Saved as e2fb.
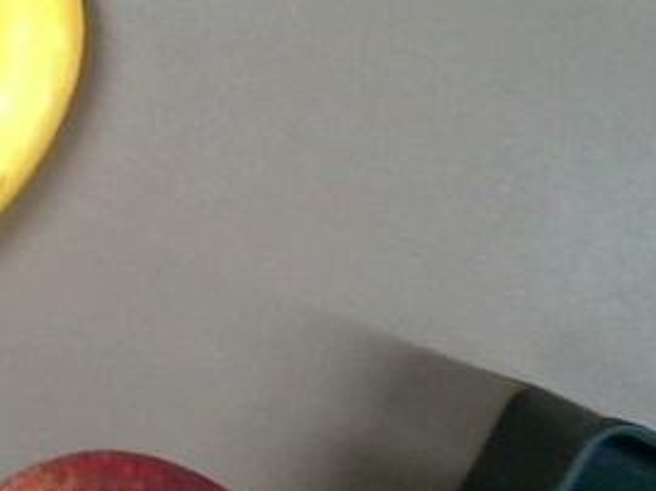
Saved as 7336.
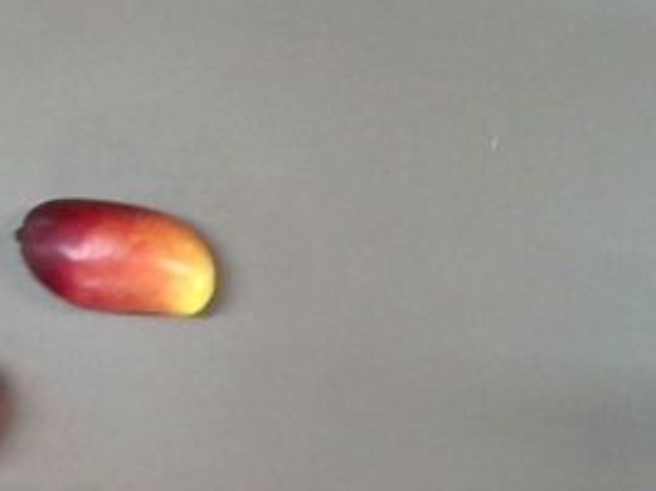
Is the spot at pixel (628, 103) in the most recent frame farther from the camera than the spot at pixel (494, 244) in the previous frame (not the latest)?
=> Yes.
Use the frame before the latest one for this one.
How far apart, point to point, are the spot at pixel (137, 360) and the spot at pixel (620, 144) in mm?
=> 218
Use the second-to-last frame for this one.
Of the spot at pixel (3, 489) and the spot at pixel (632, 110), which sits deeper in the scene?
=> spot at pixel (632, 110)
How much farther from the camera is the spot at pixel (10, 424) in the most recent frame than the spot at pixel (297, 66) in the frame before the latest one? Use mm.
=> 185
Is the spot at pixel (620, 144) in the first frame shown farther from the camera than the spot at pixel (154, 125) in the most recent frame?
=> No.
